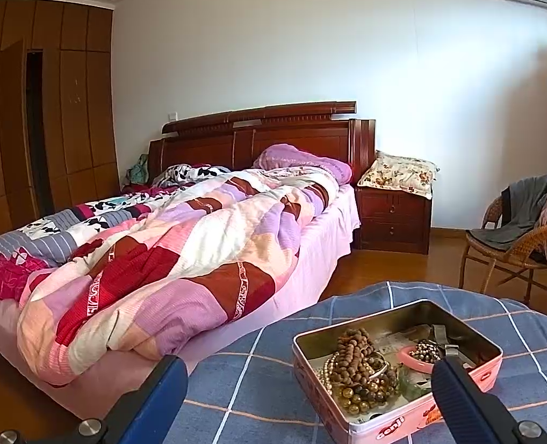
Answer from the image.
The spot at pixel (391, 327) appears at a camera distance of 399 millimetres.
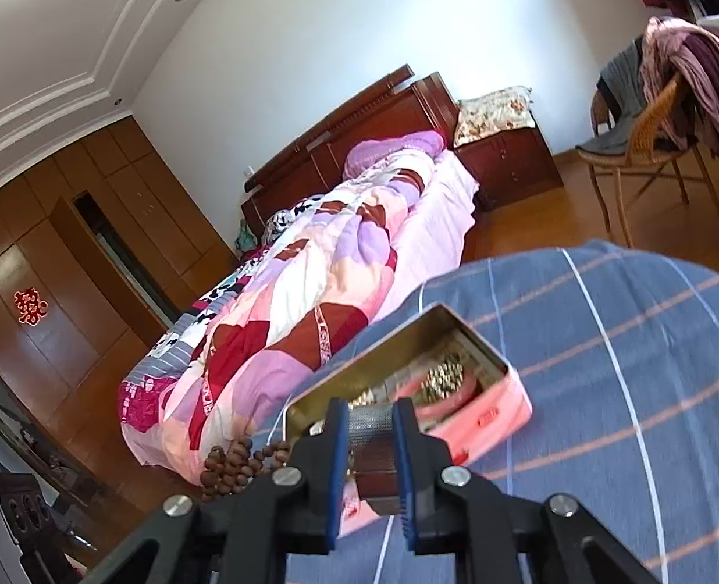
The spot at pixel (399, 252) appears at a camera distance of 1134 millimetres.
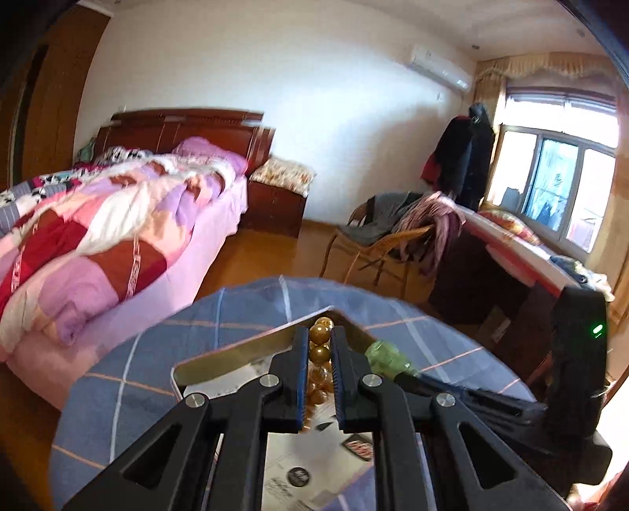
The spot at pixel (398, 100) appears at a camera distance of 1964 millimetres.
